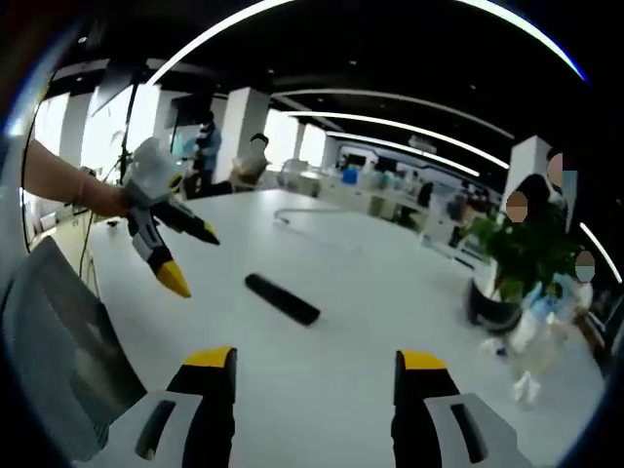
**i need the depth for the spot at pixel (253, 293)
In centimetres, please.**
34.7 centimetres

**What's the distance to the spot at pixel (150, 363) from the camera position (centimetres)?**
16.9 centimetres

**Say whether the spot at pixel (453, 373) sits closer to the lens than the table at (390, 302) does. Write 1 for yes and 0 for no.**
1

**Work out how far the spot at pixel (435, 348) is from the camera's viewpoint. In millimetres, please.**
286 millimetres

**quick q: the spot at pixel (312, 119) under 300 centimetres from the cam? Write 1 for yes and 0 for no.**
0

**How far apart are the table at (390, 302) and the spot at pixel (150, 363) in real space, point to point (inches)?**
16.7 inches

